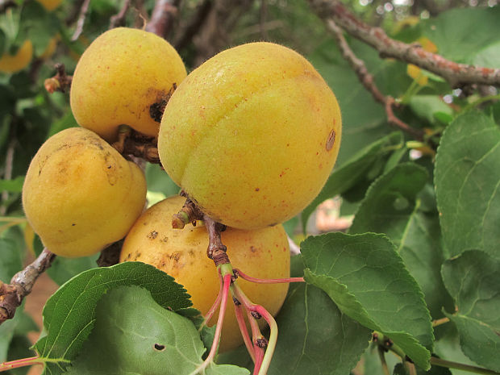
From the camera's viewpoint, the farther of the leaf at column 84, row 302 and the small leaf at column 407, row 227 is the small leaf.
From the camera, point column 497, row 296 is more distant than the apricot at column 252, row 135 by forty-three millimetres.
The distance between the lens and the twig at column 370, row 82 is two hundred ninety-one millimetres.
The distance between the camera and point column 298, row 89 comes out to one hundred sixty-two millimetres.
The estimated distance from the leaf at column 84, row 302 to the apricot at column 252, row 135 is fifty-eight millimetres.
